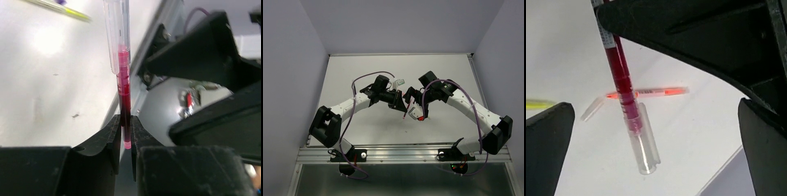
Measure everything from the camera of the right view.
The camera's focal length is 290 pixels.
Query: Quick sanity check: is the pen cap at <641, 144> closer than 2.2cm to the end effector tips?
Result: no
